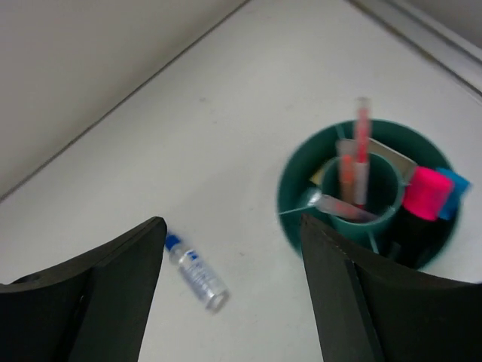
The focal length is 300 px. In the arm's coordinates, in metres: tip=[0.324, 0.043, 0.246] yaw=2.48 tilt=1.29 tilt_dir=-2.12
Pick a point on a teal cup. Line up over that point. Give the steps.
Teal cup: pixel (385, 188)
Going straight down, the gripper lands at: (314, 268)
Gap right in the picture ≈ 0.084 m
Gap up in the picture ≈ 0.055 m
Picture right, in the arm's axes = (cos(yaw), sin(yaw)) = (cos(2.48), sin(2.48)) = (-0.789, 0.614)
Picture up, in the arm's axes = (-sin(yaw), cos(yaw)) = (-0.614, -0.789)
Move = gap right × picture right + gap up × picture up = 0.084 × (-0.789, 0.614) + 0.055 × (-0.614, -0.789) = (-0.100, 0.008) m
Goal = tip + move = (0.324, 0.043) + (-0.100, 0.008) = (0.224, 0.051) m
Distance to move = √((-0.100)² + 0.008²) = 0.100 m
Lined up before moving (within 0.02 m)? 0.100 ≥ 0.02, so no
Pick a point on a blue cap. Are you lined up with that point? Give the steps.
Blue cap: pixel (461, 184)
Going straight down, the gripper lands at: (314, 268)
Gap right in the picture ≈ 0.131 m
Gap up in the picture ≈ 0.040 m
Picture right, in the arm's axes = (cos(yaw), sin(yaw)) = (cos(2.48), sin(2.48)) = (-0.789, 0.614)
Picture up, in the arm's axes = (-sin(yaw), cos(yaw)) = (-0.614, -0.789)
Move = gap right × picture right + gap up × picture up = 0.131 × (-0.789, 0.614) + 0.040 × (-0.614, -0.789) = (-0.128, 0.049) m
Goal = tip + move = (0.324, 0.043) + (-0.128, 0.049) = (0.196, 0.092) m
Distance to move = √((-0.128)² + 0.049²) = 0.137 m
Lined up (within 0.02 m)? 0.137 ≥ 0.02, so no
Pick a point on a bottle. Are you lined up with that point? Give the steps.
Bottle: pixel (205, 283)
Going straight down, the gripper lands at: (314, 268)
Gap right in the picture ≈ -0.140 m
Gap up in the picture ≈ -0.009 m
Picture right, in the arm's axes = (cos(yaw), sin(yaw)) = (cos(2.48), sin(2.48)) = (-0.789, 0.614)
Picture up, in the arm's axes = (-sin(yaw), cos(yaw)) = (-0.614, -0.789)
Move = gap right × picture right + gap up × picture up = -0.140 × (-0.789, 0.614) + (-0.009) × (-0.614, -0.789) = (0.116, -0.079) m
Goal = tip + move = (0.324, 0.043) + (0.116, -0.079) = (0.440, -0.036) m
Distance to move = √(0.116² + (-0.079)²) = 0.140 m
Lined up (within 0.02 m)? 0.140 ≥ 0.02, so no
